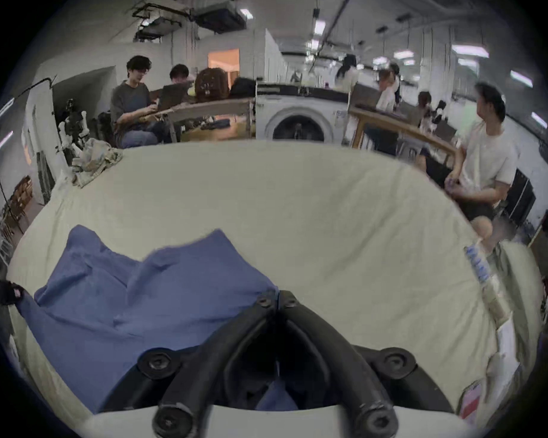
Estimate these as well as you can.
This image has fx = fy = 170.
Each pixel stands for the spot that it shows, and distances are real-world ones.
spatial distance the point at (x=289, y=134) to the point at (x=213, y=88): 0.617 metres.
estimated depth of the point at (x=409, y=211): 0.342 metres.
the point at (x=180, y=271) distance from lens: 0.203 metres.
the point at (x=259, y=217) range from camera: 0.311 metres.
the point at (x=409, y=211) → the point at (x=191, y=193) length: 0.543 metres.
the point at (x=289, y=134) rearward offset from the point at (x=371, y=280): 0.838 metres.
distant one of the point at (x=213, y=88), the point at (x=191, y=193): The point at (x=213, y=88).
